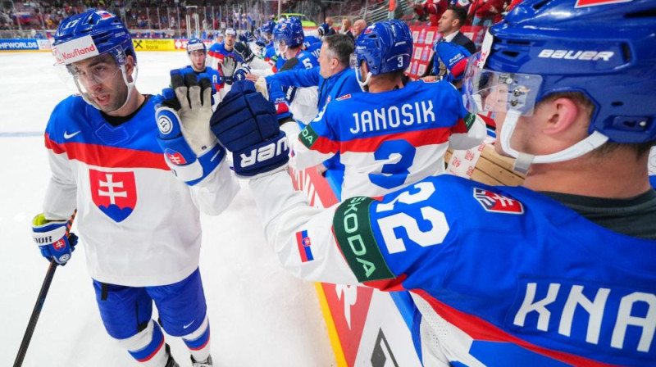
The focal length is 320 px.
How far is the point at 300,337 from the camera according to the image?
2.05 meters

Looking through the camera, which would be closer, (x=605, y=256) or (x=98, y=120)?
(x=605, y=256)

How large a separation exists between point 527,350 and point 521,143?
1.33 feet

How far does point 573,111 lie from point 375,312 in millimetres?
1044

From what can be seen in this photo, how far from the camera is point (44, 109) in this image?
631 cm

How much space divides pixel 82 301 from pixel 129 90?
5.77ft

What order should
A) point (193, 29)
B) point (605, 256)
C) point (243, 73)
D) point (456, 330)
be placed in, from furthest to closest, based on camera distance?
point (193, 29)
point (243, 73)
point (456, 330)
point (605, 256)

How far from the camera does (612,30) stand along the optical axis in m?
0.54

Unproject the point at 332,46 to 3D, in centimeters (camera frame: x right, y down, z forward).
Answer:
(4, -127, 300)

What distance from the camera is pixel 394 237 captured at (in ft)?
2.12

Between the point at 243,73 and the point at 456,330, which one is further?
the point at 243,73

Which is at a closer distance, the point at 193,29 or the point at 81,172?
the point at 81,172

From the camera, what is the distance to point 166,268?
1421 mm

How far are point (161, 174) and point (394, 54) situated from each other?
1.33m

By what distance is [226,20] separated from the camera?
21.5 meters

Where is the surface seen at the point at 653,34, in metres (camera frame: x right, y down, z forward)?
(0.52, -0.24, 0.52)

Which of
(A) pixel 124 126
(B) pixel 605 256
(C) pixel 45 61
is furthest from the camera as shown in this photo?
(C) pixel 45 61

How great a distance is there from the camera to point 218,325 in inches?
83.4

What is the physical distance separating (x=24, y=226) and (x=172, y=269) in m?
2.62

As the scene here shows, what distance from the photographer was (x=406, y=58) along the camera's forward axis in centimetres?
185

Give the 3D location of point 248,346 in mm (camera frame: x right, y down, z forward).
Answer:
(-490, 1003, 1982)

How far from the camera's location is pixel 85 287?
2385 millimetres

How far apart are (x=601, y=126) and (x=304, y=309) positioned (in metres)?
2.05
